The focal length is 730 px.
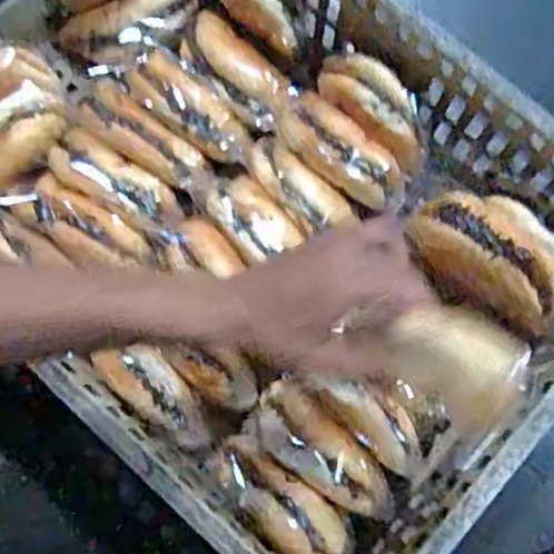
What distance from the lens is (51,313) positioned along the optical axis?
0.421 meters

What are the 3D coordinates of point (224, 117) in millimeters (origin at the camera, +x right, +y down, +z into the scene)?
(-49, -150, 682)

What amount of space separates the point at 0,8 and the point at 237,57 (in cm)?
23.2

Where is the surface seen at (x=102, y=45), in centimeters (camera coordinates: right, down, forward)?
(-17.9, -23.9, 74.9)

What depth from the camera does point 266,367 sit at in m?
0.630

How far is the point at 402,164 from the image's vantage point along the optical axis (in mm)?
671

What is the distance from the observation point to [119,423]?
0.573 m

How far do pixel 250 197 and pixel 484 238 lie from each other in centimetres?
21.1

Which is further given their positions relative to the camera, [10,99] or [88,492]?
[10,99]

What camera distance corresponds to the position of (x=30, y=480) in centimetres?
53.4

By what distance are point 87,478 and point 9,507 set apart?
0.178ft

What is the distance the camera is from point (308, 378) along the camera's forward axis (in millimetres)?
632

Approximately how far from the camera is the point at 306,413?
2.050 feet

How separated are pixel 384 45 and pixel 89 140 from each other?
0.288m

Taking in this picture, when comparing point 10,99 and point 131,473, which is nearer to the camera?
point 131,473

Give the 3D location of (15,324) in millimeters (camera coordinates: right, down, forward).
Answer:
(-147, 26, 420)

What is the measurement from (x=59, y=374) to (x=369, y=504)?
26.4cm

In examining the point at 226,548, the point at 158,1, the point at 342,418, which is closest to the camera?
the point at 226,548

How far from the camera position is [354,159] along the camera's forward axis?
0.662m

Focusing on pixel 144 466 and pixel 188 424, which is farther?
pixel 188 424

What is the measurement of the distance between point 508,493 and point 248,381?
0.281 meters

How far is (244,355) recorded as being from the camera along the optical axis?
0.628 metres

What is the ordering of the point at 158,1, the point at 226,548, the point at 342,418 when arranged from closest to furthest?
the point at 226,548 < the point at 342,418 < the point at 158,1
